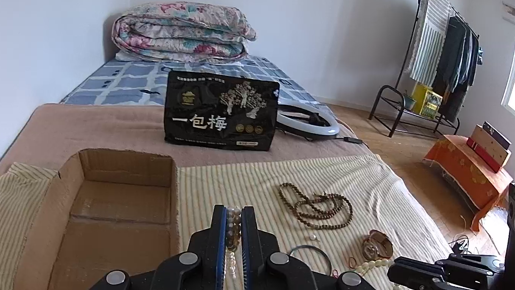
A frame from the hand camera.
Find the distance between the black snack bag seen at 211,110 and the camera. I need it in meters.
approx. 0.473 m
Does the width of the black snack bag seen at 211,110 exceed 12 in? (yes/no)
no
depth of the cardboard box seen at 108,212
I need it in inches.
approx. 11.5 in
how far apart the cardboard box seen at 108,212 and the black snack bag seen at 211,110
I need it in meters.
approx. 0.284 m
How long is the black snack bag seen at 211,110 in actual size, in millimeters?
approx. 232 mm
